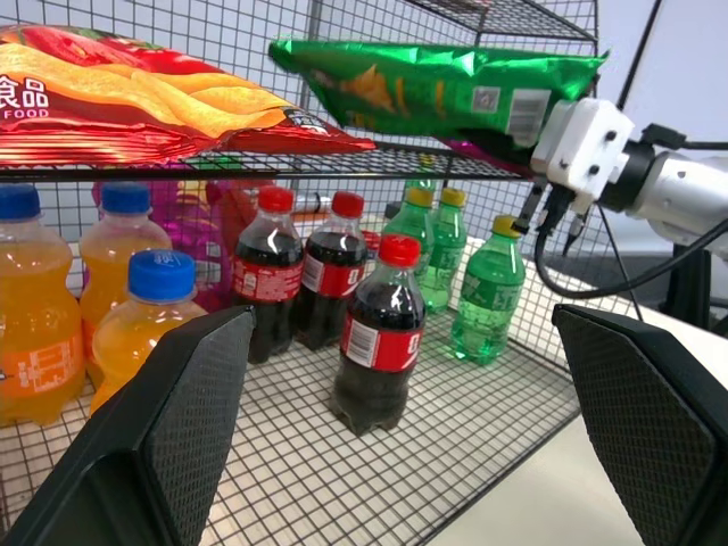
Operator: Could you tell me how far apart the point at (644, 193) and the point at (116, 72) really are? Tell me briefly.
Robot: Close to 294 mm.
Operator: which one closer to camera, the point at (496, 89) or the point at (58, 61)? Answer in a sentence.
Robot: That's the point at (58, 61).
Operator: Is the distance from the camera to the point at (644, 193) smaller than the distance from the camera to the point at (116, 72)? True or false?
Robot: false
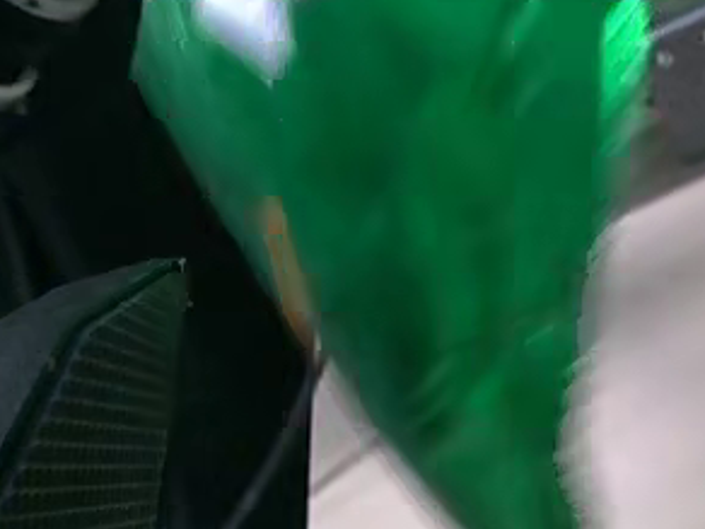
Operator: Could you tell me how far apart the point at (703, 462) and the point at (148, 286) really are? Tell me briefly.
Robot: Close to 254 mm.
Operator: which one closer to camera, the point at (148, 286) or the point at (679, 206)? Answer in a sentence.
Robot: That's the point at (148, 286).
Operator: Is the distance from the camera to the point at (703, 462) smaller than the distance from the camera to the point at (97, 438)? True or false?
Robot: false
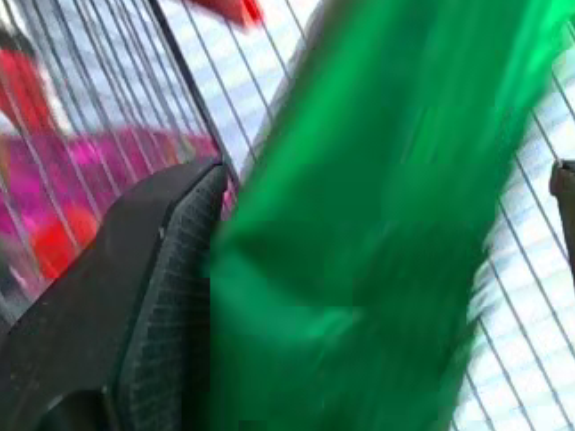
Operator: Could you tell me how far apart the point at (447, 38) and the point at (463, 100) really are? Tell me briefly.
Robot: Close to 8 mm.
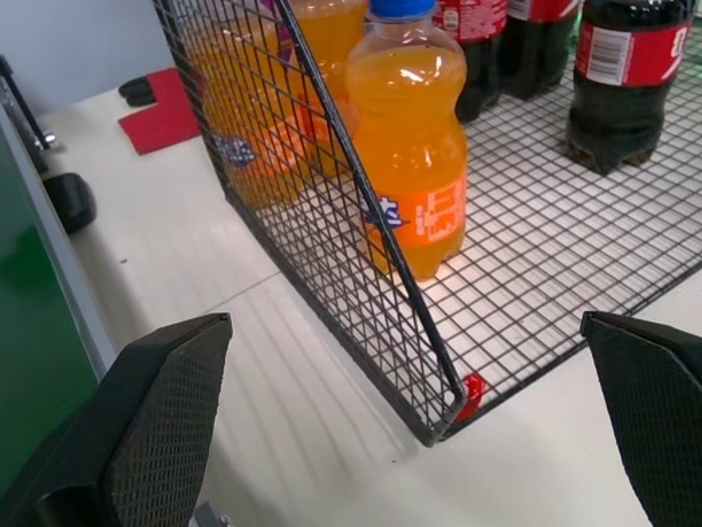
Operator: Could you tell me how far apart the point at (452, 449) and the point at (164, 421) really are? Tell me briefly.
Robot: Close to 183 mm.
